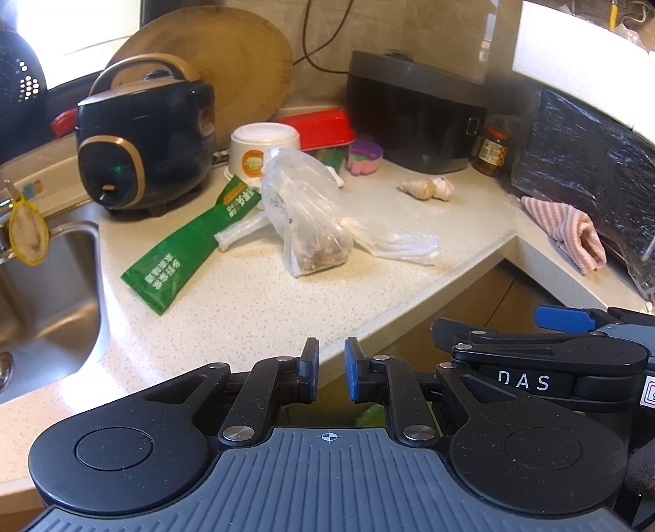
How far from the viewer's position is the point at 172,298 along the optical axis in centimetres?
29.3

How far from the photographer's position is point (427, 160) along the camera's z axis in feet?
1.983

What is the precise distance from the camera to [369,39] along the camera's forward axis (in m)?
0.731

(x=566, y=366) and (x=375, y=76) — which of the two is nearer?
(x=566, y=366)

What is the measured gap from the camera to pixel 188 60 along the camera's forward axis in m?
0.455

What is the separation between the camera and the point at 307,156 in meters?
0.355

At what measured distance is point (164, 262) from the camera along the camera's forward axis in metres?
0.298

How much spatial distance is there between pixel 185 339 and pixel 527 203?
65.7 cm

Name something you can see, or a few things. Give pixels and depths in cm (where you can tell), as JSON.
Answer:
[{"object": "long green wrapper", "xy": [184, 250], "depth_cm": 31.8}, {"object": "flat empty clear bag", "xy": [393, 242]}]

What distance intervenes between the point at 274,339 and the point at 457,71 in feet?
2.859

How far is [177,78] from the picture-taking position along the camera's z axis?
324 mm

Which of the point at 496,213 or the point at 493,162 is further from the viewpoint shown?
the point at 493,162

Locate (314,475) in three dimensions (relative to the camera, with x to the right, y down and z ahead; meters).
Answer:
(-0.003, 0.039, 0.049)

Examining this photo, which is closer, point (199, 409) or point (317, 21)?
point (199, 409)

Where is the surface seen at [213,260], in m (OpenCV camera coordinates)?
(-0.138, -0.010, 0.347)

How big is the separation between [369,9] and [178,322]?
935mm

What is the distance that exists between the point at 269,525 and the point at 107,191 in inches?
17.43

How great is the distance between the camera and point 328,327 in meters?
0.295
